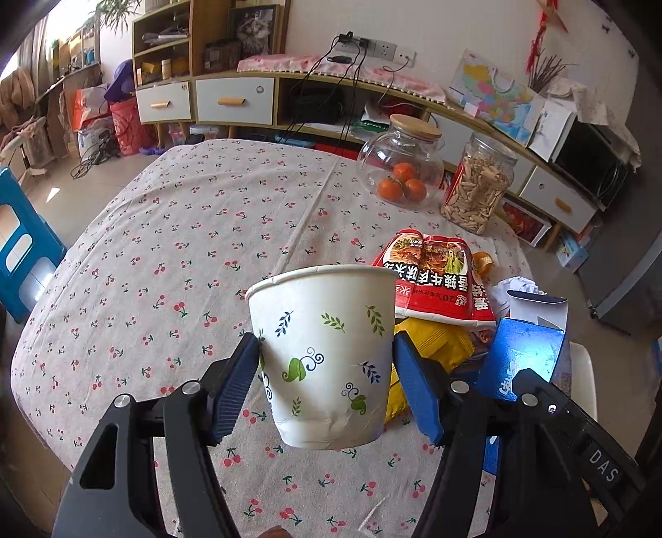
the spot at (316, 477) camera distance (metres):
0.153
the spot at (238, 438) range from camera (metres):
0.162
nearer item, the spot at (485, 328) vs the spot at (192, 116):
spot at (485, 328)
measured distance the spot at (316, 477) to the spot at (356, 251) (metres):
0.248
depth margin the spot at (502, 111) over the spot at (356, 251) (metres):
0.393
